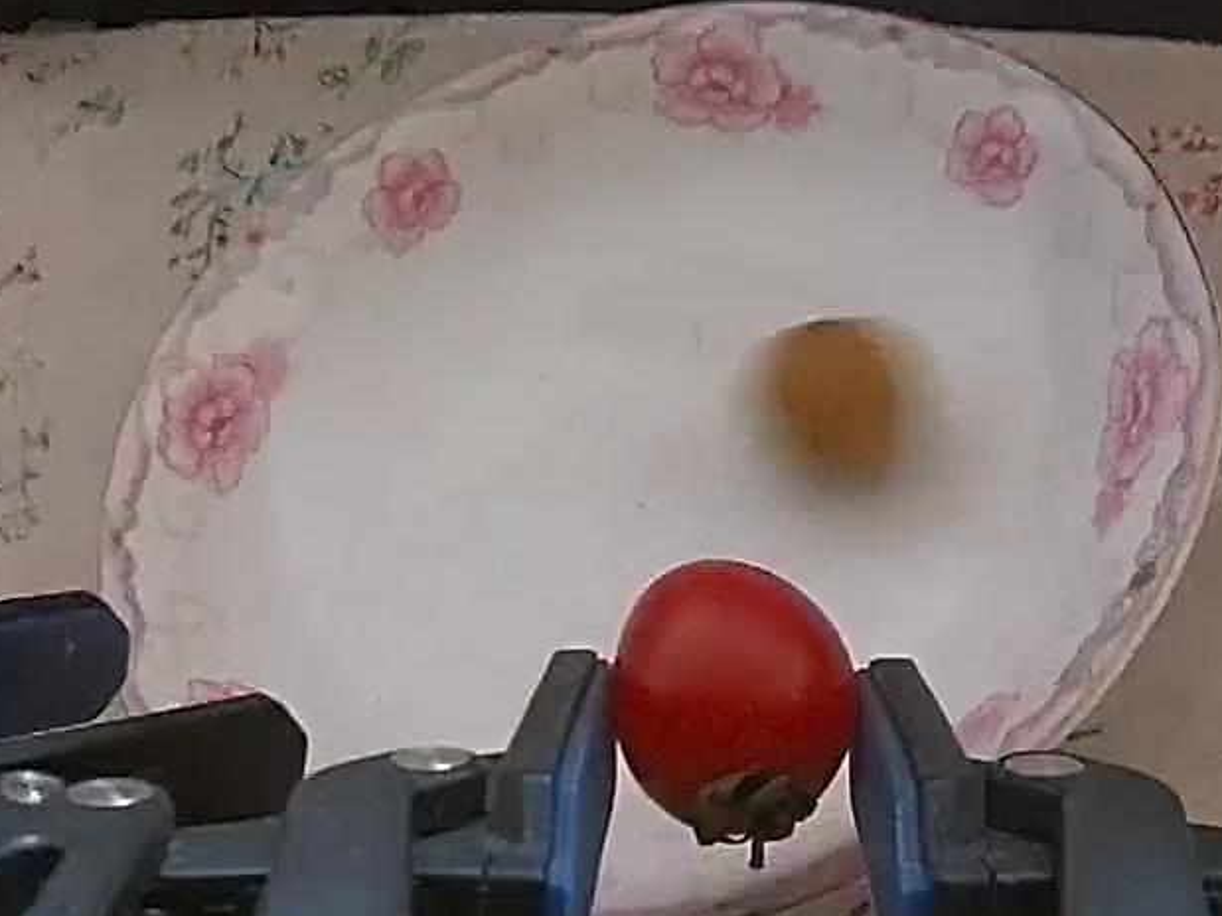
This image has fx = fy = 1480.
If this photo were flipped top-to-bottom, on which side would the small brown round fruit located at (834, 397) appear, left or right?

right

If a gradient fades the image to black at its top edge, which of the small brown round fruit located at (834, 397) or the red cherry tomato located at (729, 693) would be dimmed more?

the small brown round fruit

